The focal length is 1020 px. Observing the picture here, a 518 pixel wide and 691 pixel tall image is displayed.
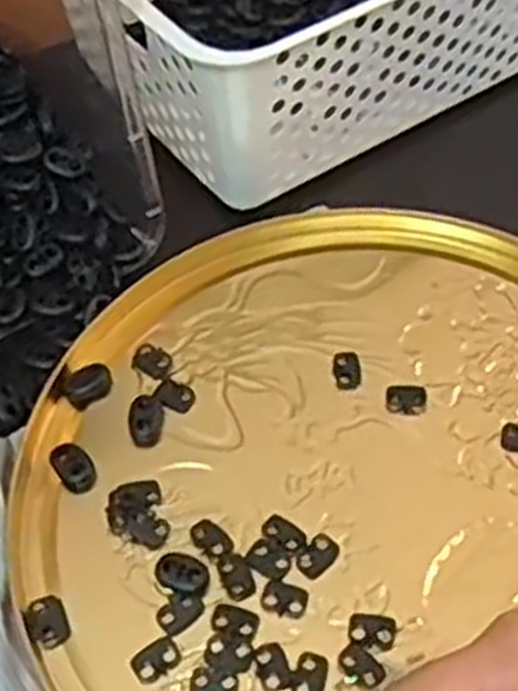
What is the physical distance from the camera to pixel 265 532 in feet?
1.386

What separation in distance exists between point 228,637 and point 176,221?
0.741ft

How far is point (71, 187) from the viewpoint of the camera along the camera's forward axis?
1.671 feet

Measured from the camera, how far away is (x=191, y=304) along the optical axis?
0.493 m

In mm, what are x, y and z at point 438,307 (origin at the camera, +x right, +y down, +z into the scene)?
(87, -18, 490)

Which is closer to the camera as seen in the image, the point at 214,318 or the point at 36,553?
the point at 36,553

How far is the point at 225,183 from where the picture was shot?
0.521 meters

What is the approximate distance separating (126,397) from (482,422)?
16.0cm

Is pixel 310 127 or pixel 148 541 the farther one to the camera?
pixel 310 127

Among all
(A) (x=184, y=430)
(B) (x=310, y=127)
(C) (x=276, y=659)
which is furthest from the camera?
(B) (x=310, y=127)

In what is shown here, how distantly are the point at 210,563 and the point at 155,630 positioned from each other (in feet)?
0.112

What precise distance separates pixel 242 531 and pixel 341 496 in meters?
0.045

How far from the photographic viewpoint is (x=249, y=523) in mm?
426

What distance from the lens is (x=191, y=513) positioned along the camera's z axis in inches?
16.88

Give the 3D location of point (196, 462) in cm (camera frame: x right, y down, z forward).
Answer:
(-2.7, 5.0, 44.4)

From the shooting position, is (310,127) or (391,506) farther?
(310,127)

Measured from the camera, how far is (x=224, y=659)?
0.393 metres

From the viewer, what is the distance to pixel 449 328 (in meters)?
0.482

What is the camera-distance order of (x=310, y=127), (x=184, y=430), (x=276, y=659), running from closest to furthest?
(x=276, y=659) < (x=184, y=430) < (x=310, y=127)

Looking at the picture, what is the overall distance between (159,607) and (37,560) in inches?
2.18

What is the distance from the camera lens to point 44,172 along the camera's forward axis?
508 mm

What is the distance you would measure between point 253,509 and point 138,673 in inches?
3.17

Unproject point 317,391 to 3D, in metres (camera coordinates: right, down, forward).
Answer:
(0.026, 0.021, 0.464)
